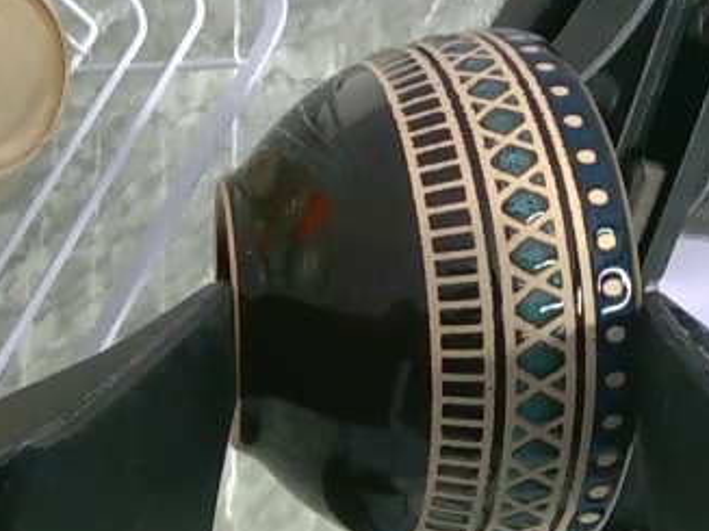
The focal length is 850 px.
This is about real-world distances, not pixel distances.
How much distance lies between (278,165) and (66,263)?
0.805ft

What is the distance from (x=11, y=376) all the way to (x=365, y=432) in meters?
0.26

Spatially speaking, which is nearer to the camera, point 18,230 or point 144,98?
point 18,230

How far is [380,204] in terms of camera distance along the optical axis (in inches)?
5.52

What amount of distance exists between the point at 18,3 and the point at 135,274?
174 mm

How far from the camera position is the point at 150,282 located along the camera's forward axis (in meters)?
0.41

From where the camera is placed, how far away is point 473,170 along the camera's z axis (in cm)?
13.7

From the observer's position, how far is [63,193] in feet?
1.23

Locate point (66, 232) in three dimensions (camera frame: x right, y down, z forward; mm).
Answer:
(-119, -14, 375)

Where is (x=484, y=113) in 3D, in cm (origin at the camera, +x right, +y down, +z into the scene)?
(2.2, -2.6, 14.0)

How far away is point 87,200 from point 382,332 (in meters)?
0.27

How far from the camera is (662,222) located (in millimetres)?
217

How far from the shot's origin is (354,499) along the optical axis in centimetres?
15.1

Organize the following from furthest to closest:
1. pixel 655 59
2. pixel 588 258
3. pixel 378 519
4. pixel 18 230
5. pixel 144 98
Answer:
pixel 144 98 → pixel 18 230 → pixel 655 59 → pixel 378 519 → pixel 588 258

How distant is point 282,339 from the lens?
147 mm

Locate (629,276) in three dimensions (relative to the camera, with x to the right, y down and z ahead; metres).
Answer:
(0.044, 0.002, 0.132)

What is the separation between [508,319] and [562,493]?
0.110 ft

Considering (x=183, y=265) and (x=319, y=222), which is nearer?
(x=319, y=222)

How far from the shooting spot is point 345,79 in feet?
0.52

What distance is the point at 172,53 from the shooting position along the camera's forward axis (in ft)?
1.34

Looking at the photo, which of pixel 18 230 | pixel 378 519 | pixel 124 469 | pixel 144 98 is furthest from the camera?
pixel 144 98

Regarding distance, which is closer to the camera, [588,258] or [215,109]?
[588,258]

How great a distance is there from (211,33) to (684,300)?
23.14 inches
